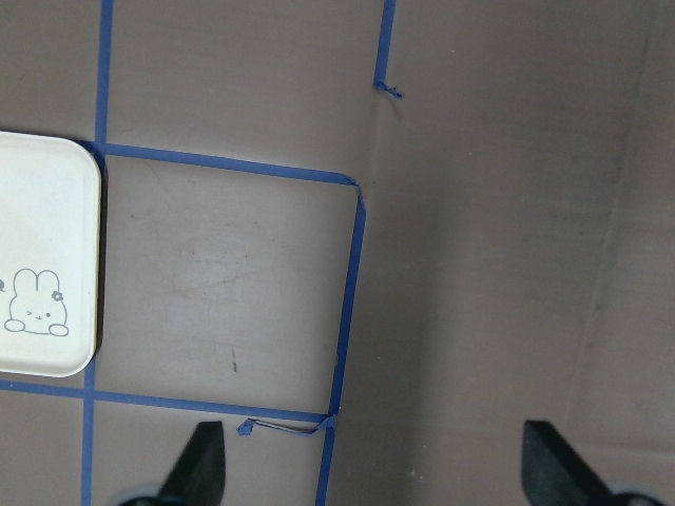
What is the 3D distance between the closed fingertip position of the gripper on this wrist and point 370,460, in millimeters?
374

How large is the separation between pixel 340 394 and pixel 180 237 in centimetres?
21.7

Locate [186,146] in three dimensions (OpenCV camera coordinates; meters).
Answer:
(-0.138, -0.098, 0.439)

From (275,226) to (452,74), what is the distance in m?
0.210

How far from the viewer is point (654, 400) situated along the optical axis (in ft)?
1.639

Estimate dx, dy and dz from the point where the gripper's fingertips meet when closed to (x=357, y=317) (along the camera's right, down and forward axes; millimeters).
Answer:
(4, 3, 313)

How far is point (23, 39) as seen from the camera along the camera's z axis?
0.419m

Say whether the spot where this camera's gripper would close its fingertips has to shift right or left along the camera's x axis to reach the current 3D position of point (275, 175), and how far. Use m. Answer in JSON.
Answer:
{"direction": "left", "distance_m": 0.071}

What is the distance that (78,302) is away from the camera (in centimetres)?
45.9

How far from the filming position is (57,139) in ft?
1.405

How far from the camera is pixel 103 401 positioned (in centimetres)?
48.1

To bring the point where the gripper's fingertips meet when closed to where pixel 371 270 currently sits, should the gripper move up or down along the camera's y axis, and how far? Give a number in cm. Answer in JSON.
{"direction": "up", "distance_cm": 4.3}

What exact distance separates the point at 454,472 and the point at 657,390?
0.224 meters

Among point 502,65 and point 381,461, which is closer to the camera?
point 502,65

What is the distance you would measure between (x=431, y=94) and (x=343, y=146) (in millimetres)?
91

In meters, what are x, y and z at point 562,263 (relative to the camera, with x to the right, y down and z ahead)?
(0.214, 0.008, 0.470)

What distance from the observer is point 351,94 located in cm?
43.5

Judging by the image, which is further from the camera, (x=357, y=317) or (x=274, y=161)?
(x=357, y=317)

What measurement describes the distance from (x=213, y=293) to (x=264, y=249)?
0.065 meters

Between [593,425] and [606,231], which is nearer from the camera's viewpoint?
[606,231]

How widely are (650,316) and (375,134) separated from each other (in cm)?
32.5

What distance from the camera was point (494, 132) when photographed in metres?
0.445

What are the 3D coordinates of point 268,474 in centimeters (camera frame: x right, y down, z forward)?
(-7.3, 22.5, 50.1)

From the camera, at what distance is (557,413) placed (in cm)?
49.8

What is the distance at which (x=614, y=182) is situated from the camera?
457mm
